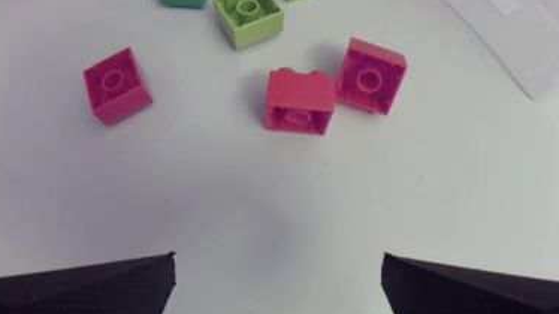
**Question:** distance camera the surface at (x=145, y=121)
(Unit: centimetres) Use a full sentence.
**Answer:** Seen from the camera, the surface at (x=145, y=121) lies at a depth of 18.3 centimetres.

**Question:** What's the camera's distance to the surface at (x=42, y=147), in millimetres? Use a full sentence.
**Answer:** The depth of the surface at (x=42, y=147) is 177 millimetres.

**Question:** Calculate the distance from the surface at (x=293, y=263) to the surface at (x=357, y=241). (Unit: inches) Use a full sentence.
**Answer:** The distance of the surface at (x=293, y=263) from the surface at (x=357, y=241) is about 1.4 inches.

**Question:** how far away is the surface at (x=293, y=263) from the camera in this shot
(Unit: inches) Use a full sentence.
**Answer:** The range from the camera to the surface at (x=293, y=263) is 6.4 inches.

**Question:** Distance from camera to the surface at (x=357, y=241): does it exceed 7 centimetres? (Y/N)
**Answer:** Y

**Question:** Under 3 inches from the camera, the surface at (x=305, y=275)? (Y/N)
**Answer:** N

